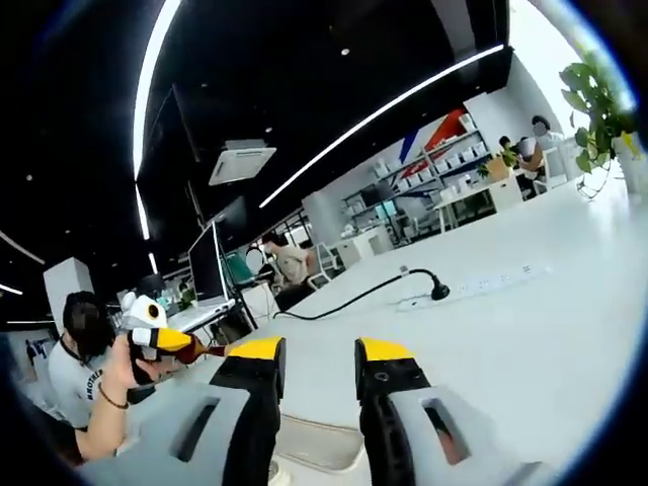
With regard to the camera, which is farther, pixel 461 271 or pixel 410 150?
pixel 410 150

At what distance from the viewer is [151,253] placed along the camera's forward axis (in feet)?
13.51

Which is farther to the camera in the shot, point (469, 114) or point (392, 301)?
point (469, 114)

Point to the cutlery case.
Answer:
(314,447)

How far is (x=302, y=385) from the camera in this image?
0.26 meters

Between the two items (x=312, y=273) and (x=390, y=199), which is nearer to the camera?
(x=312, y=273)

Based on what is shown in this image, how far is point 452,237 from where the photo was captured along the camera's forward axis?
694 millimetres

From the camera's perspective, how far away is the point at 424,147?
4.30 m

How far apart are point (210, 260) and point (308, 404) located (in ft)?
1.80

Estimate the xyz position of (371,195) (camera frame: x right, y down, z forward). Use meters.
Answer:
(0.955, -0.891, 3.962)

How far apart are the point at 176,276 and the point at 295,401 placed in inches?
221.09

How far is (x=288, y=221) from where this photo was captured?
20.432ft

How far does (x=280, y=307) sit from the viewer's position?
234.5 cm

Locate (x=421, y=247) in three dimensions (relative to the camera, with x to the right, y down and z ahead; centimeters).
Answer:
(39.6, 2.1, 77.8)

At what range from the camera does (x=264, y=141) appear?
10.756ft

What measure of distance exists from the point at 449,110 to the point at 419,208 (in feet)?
8.29

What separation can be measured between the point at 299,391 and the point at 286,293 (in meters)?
2.21

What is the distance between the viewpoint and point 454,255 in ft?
1.64
